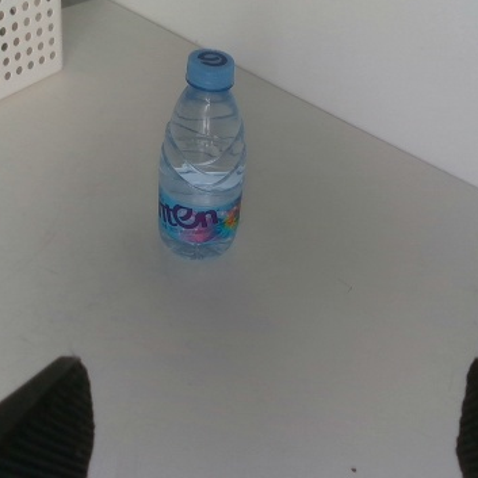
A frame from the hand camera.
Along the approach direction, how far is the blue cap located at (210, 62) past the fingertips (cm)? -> About 32 cm
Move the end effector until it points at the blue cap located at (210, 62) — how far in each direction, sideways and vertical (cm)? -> Left by 3 cm; up by 4 cm
